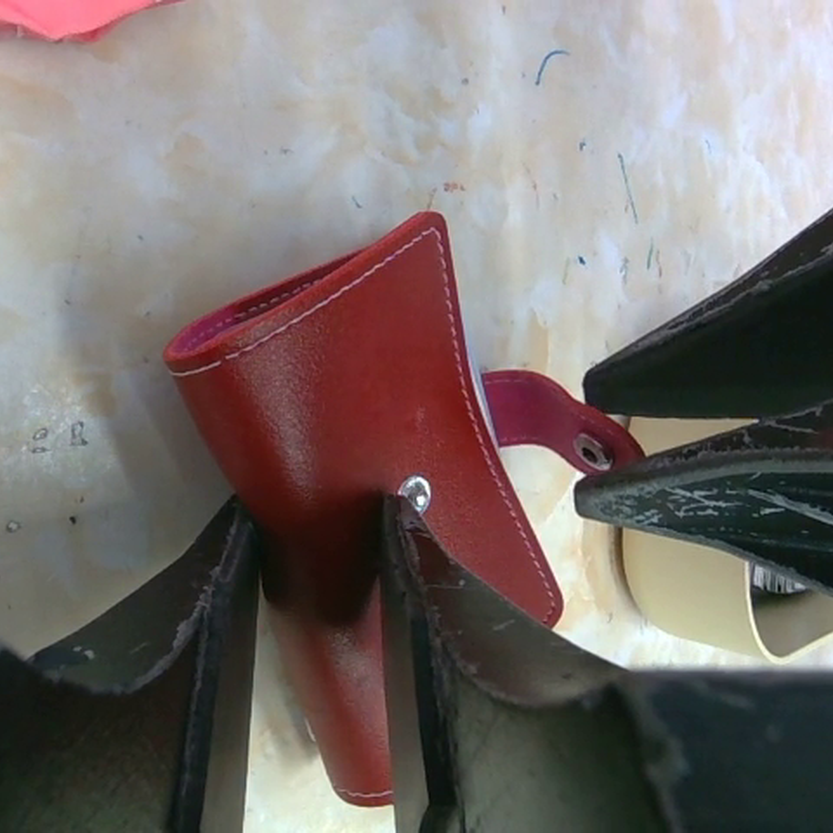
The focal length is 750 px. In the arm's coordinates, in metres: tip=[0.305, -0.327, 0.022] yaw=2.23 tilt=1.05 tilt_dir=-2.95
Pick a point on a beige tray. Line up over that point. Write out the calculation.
Beige tray: pixel (696, 599)
Going straight down, the gripper lands at: (317, 514)
Offset right in the picture ≈ 0.141 m
Offset up in the picture ≈ -0.035 m
Picture right, in the arm's axes = (cos(yaw), sin(yaw)) = (cos(2.23), sin(2.23)) = (-0.612, 0.790)
Picture up, in the arm's axes = (-sin(yaw), cos(yaw)) = (-0.790, -0.612)
Move = offset right * picture right + offset up * picture up = 0.141 * (-0.612, 0.790) + (-0.035) * (-0.790, -0.612) = (-0.059, 0.133) m
Target = tip + move = (0.305, -0.327) + (-0.059, 0.133) = (0.246, -0.194) m
Distance to move = sqrt((-0.059)^2 + 0.133^2) = 0.145 m
Lined up before the move (within 0.02 m)? 0.145 >= 0.02, so no
